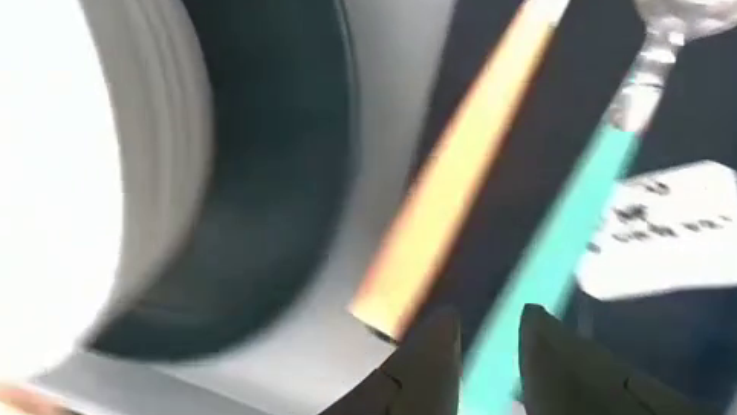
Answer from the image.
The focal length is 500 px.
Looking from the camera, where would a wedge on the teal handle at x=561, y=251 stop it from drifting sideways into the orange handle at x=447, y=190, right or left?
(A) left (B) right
(A) left
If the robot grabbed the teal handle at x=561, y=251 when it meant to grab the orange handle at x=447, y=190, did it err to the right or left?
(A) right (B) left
(A) right
